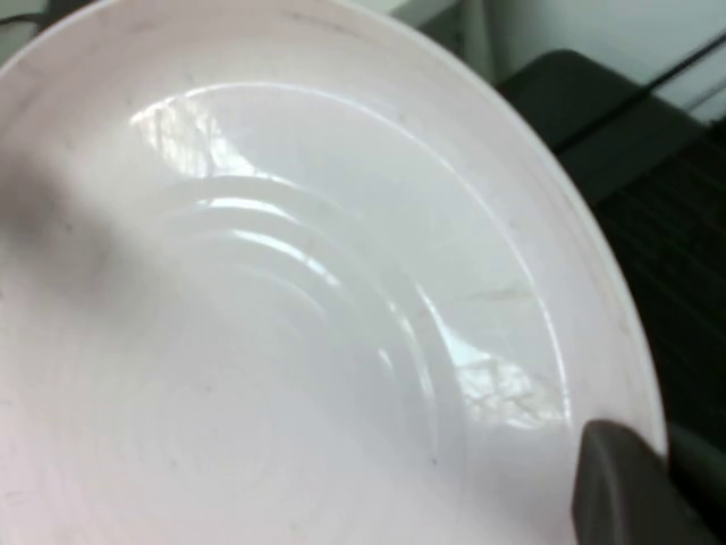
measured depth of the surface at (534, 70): 74.1 centimeters.
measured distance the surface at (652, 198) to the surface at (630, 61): 19.6 centimeters.
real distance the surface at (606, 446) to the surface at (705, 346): 47.9 centimeters.
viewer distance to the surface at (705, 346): 52.6 centimeters.
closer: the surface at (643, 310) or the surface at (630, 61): The surface at (643, 310).
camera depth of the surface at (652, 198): 60.7 centimeters.
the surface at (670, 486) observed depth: 9.0 centimeters.
